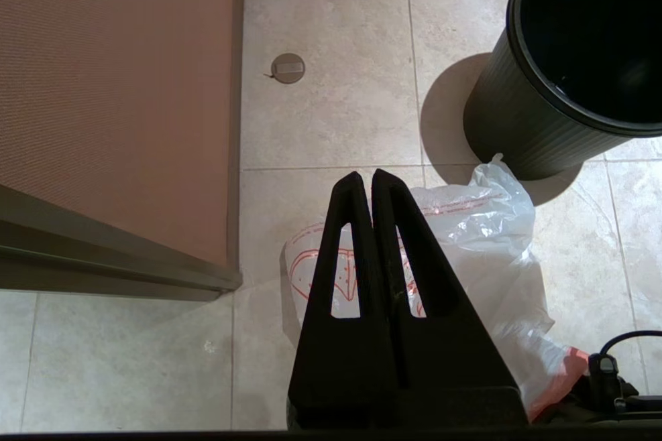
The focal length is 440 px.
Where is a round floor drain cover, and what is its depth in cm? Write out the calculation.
Location: (288, 64)
Endpoints: (271, 68), (304, 68)
Size in pixels = 304 - 271 = 33 px
Actual size ≈ 5.6 cm
Depth = focal length · actual size / size in pixels = 440 · 5.6 / 33 = 74.7 cm
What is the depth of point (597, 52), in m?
0.63
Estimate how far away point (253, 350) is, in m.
0.63
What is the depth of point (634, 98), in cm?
58.4
